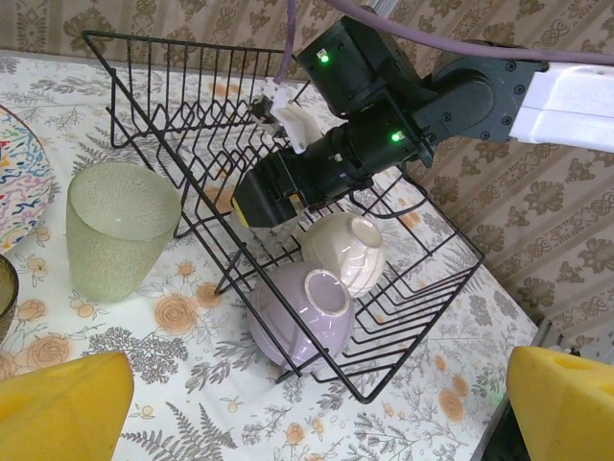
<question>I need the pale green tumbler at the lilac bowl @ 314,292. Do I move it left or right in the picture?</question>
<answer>right</answer>
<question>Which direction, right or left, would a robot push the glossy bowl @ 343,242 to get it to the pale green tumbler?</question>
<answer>left</answer>
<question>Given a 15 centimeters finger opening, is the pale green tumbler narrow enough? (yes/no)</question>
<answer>yes</answer>
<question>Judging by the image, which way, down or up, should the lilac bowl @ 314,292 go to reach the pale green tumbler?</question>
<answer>up</answer>
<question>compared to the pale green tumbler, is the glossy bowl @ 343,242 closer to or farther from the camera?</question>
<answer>farther</answer>
